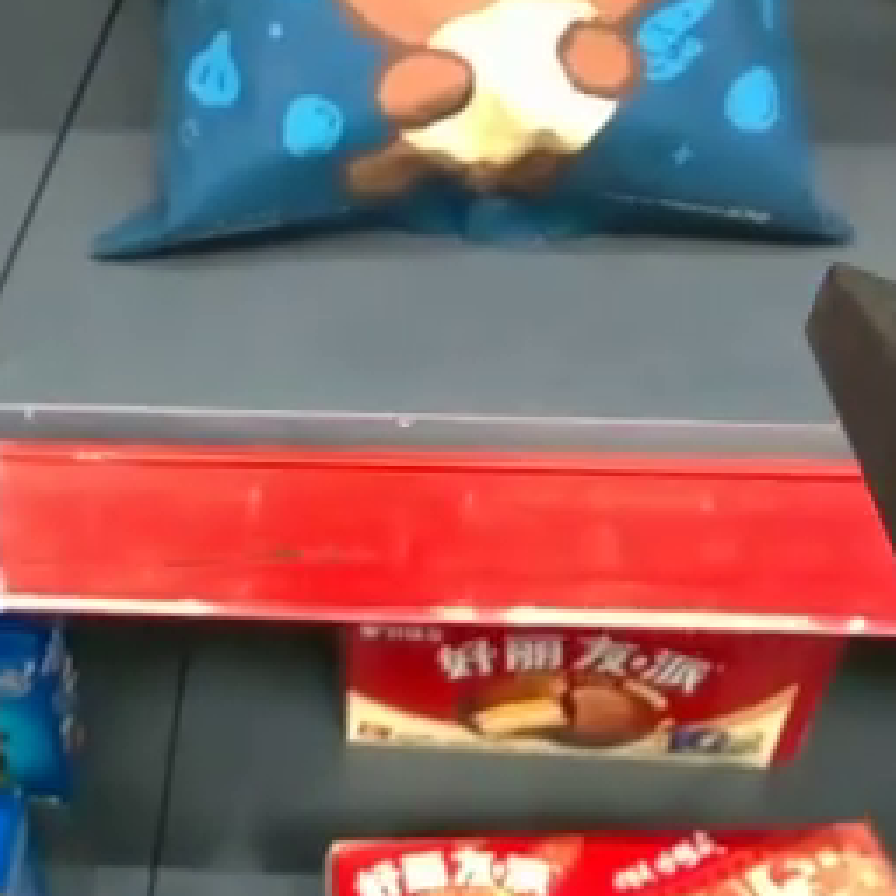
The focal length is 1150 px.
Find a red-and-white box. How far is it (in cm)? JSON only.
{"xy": [635, 694], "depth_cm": 58.8}
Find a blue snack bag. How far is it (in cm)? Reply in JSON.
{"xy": [481, 54], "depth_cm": 24.7}
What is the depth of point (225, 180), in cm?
26.7
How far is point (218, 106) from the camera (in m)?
0.264
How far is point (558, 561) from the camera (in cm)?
25.7
